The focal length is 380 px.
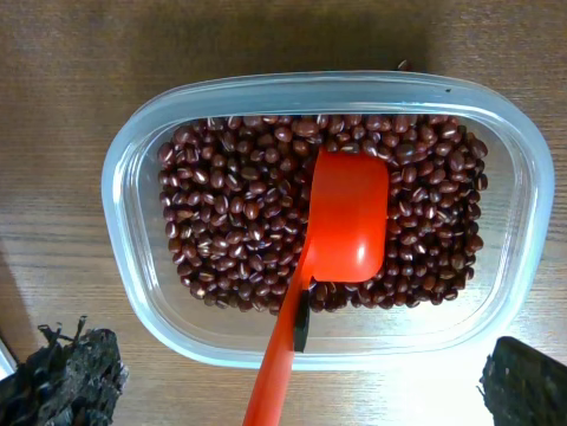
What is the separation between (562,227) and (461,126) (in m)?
0.116

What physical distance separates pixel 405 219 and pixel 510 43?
0.100 m

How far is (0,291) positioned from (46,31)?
0.556 feet

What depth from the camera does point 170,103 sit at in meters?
0.125

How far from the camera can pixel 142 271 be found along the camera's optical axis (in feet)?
0.513

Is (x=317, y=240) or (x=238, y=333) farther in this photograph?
(x=238, y=333)

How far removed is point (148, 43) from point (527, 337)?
0.285 metres

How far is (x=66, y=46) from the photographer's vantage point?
0.635 feet

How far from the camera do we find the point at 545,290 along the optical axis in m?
0.226

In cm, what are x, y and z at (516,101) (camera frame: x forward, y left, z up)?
(18.3, -11.7, 5.6)

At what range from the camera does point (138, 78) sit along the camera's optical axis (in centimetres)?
19.6

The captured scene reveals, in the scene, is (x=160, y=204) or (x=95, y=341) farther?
(x=160, y=204)

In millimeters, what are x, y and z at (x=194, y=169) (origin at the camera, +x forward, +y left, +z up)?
(159, 36, 18)

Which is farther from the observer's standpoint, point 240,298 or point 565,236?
point 565,236

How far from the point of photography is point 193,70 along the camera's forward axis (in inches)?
7.56

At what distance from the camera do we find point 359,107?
12.0 centimetres

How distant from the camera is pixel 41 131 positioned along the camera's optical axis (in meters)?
0.213

